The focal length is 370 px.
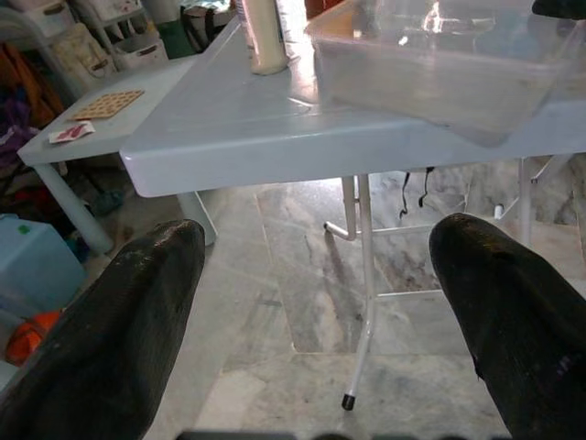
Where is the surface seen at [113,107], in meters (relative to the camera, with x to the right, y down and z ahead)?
(-0.640, -0.395, 1.295)

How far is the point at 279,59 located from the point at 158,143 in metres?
0.167

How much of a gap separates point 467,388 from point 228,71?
834 mm

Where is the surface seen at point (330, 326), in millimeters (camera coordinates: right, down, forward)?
(93, 289, 1014)

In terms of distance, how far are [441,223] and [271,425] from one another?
2.954 feet

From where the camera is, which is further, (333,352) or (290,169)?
(333,352)

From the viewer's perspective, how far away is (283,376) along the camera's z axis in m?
0.937

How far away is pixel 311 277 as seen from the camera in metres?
1.151

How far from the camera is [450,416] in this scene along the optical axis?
80.8 cm

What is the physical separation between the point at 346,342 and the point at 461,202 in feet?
2.170

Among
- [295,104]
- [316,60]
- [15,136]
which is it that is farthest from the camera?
[15,136]

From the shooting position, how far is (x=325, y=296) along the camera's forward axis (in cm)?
109.0

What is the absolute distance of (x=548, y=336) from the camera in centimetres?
6.0

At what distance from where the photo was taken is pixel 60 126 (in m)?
1.261

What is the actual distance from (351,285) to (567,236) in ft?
2.190

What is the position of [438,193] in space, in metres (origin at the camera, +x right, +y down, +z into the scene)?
(0.512, -0.096, 1.335)

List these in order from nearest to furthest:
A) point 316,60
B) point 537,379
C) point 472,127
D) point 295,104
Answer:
point 537,379 → point 472,127 → point 295,104 → point 316,60

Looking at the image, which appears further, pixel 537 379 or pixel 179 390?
pixel 179 390

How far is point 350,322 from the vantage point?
1.014 m

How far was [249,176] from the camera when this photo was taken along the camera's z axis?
12.31 inches

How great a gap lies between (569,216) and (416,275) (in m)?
0.543

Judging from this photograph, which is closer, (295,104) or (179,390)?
(295,104)

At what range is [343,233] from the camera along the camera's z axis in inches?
48.73
